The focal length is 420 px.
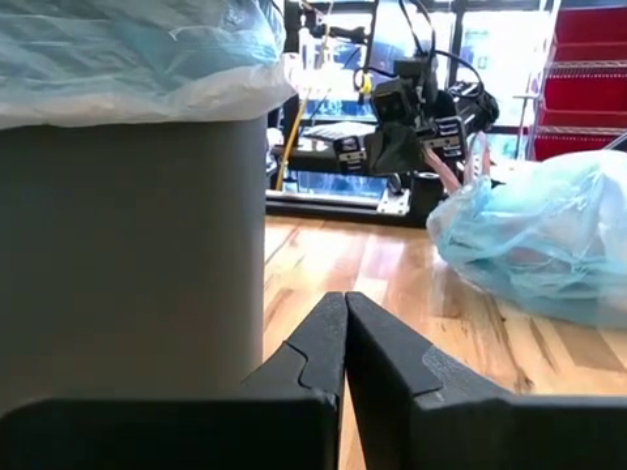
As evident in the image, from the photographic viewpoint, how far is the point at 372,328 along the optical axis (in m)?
0.082

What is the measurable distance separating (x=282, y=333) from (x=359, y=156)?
29.6 centimetres

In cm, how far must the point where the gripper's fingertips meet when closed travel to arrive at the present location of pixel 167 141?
12.2

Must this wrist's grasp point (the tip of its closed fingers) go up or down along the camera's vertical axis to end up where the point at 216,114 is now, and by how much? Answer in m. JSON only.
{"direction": "up", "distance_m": 0.074}

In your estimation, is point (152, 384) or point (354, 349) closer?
point (354, 349)

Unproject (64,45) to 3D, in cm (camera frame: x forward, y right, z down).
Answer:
(16.7, -10.0, -7.6)

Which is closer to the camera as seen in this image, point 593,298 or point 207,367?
point 207,367

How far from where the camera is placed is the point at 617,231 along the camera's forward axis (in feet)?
1.448

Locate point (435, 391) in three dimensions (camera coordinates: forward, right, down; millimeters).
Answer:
(59, 17, 22)

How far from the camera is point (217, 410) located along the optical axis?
34 millimetres

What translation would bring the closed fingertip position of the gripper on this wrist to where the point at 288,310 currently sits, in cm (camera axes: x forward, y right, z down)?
(35.7, -3.7, 6.3)

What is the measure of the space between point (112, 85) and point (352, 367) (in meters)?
0.152

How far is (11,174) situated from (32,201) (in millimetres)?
13

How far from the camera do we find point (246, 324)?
25.0cm

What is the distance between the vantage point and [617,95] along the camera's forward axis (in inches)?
113.48

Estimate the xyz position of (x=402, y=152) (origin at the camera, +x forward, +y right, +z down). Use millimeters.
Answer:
(549, 115, -107)

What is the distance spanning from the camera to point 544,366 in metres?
0.377

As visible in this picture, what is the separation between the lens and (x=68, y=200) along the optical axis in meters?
0.181

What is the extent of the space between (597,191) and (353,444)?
1.256ft

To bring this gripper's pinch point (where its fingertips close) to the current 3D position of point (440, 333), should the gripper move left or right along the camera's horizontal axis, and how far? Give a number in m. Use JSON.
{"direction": "right", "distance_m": 0.118}

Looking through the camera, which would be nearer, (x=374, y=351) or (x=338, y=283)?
(x=374, y=351)

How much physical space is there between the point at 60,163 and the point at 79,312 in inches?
2.85

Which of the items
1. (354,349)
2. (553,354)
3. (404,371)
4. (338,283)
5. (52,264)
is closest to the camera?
(404,371)

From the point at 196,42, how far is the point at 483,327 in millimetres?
385

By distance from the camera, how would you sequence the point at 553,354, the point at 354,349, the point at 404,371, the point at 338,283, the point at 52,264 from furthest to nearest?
the point at 338,283 → the point at 553,354 → the point at 52,264 → the point at 354,349 → the point at 404,371

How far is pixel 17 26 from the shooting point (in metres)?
0.163

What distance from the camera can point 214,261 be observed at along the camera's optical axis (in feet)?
0.707
